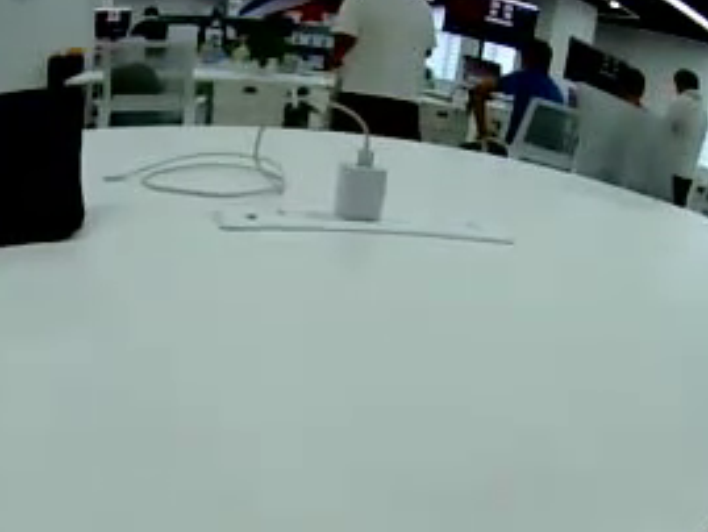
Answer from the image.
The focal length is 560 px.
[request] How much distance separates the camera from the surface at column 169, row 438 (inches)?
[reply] Around 8.5 inches
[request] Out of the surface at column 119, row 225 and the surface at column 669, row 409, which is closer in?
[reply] The surface at column 669, row 409
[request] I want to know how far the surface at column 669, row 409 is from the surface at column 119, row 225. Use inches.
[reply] Around 17.4 inches
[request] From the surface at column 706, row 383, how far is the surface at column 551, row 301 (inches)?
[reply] Around 5.6 inches
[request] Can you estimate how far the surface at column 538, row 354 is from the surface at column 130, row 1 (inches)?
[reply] Around 265.4 inches
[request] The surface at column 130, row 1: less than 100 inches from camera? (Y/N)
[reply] N
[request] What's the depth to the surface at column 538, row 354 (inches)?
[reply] Around 13.5 inches
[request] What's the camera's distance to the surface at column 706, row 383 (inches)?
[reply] Around 14.4 inches
